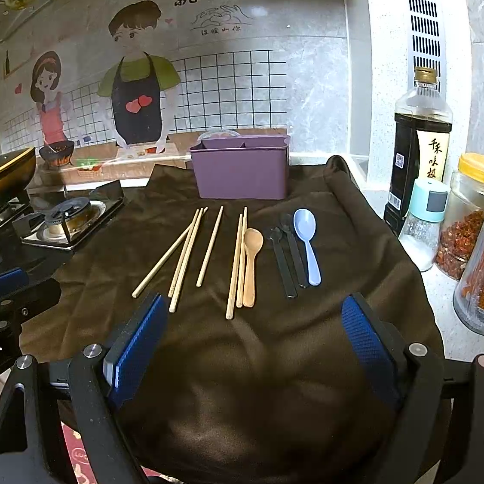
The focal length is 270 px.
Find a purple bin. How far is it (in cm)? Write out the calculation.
Location: (241, 171)
Opposite edges: (189, 164), (288, 164)
Size in the image = 288 − 189 = 99 px
Physical size ≈ 19.0 cm
Distance = focal length × physical size / size in the image = 270 × 19.0 / 99 = 51.8 cm
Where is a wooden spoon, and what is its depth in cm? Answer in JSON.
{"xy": [252, 263], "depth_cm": 33.4}
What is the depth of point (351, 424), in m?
0.14
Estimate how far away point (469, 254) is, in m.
0.26
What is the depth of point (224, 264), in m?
0.34
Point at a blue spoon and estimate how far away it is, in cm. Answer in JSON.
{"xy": [307, 242], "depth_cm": 37.0}
